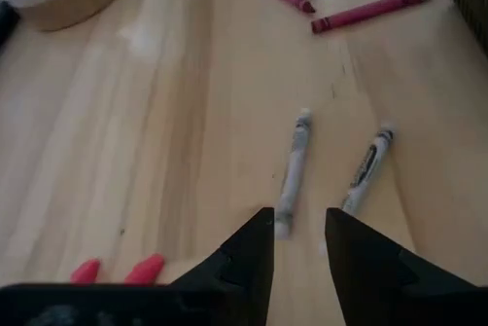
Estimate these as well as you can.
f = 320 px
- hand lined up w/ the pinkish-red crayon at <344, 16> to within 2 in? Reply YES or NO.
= NO.
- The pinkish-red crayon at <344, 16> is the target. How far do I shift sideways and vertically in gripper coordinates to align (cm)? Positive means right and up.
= [4.2, 8.3]
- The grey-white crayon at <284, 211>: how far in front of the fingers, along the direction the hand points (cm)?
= 5.8
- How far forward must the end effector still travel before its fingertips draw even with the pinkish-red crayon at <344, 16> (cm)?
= 16.6
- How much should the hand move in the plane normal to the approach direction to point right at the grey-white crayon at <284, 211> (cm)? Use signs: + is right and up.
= [-0.5, -2.5]
